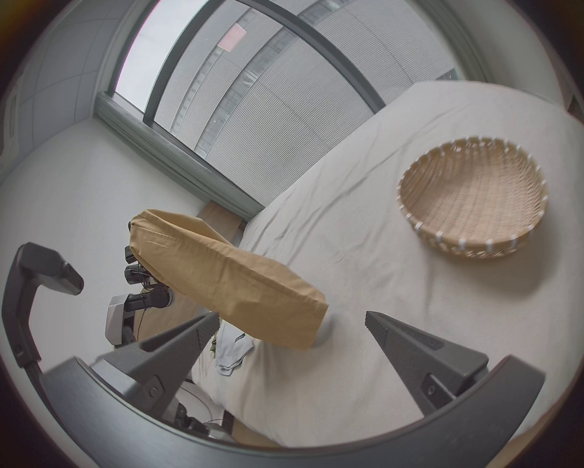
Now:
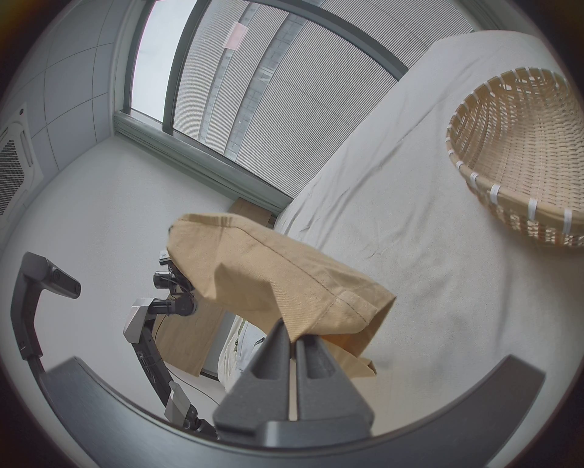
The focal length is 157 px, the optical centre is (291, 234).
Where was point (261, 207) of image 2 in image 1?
[232, 212]
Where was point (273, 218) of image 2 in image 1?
[244, 223]
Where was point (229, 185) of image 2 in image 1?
[203, 187]
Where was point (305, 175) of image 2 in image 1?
[277, 185]
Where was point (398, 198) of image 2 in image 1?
[360, 219]
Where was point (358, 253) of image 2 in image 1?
[328, 259]
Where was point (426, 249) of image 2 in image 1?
[378, 257]
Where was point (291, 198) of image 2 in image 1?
[262, 206]
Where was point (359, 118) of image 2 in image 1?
[333, 140]
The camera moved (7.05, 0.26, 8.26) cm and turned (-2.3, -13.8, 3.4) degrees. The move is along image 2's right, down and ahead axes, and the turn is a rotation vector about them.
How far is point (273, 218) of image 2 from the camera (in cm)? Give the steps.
Same point in image 1: (244, 223)
Lens distortion: small
Without the rotation = (244, 223) rotated by (2.3, 13.8, -3.4) degrees = (282, 219)
Disparity in x = 282 − 273 = 9 px, too small to triangulate
Depth by eye ≈ 163.8 cm
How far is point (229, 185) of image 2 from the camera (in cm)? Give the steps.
Same point in image 1: (203, 187)
Lens distortion: too large to triangulate
Depth by eye ≈ 144.2 cm
